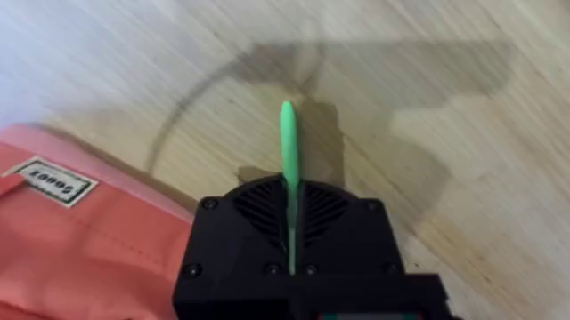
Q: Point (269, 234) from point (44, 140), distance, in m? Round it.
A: 0.15 m.
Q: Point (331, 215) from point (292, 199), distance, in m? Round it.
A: 0.03 m.
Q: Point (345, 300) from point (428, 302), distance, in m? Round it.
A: 0.03 m.
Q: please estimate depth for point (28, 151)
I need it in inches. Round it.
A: 7 in.
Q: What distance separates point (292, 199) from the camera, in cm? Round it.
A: 18 cm.
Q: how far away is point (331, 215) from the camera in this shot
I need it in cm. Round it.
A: 16 cm.
